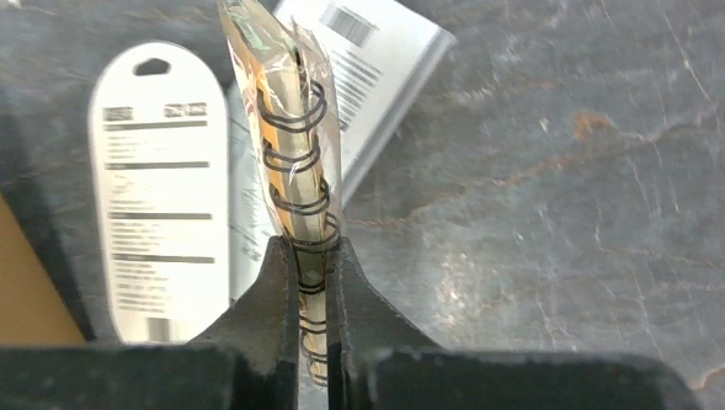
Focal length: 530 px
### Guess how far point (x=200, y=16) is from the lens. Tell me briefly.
Roughly 28.8cm from the viewpoint.

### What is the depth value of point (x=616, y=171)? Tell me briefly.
27.1cm from the camera.

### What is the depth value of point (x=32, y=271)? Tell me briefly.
27.4cm from the camera.

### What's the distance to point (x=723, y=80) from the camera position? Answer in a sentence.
It's about 26.8cm away.

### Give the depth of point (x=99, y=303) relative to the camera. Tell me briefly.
Estimated at 29.2cm.

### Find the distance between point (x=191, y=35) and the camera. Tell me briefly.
Somewhere near 28.9cm.

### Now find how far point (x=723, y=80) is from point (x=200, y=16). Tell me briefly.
Close to 27.0cm.

